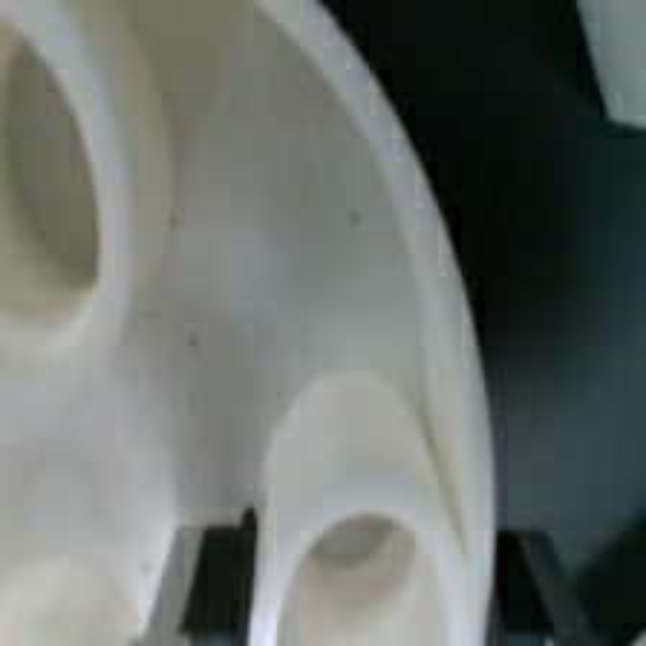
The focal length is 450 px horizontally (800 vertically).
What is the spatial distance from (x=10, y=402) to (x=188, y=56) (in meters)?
0.04

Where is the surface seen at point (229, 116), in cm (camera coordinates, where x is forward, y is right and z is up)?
(7.2, -1.5, 1.8)

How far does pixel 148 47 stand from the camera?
6.9 cm

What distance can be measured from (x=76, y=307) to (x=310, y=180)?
1.49 inches

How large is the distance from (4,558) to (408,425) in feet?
0.25

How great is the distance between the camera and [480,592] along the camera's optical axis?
75mm

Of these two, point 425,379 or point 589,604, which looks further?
point 589,604

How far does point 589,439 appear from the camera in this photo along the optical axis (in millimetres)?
97

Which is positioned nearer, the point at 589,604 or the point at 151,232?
the point at 151,232

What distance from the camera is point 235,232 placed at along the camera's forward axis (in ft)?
0.25

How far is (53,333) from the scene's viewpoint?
6.9 centimetres

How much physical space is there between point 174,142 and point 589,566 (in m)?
0.10

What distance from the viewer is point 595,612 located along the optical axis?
105mm

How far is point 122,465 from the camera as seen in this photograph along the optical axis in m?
0.08

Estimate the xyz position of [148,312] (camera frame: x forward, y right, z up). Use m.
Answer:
(0.077, -0.030, 0.000)

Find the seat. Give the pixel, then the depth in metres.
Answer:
(260,318), 0.078 metres

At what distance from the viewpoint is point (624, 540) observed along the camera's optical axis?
0.336 feet
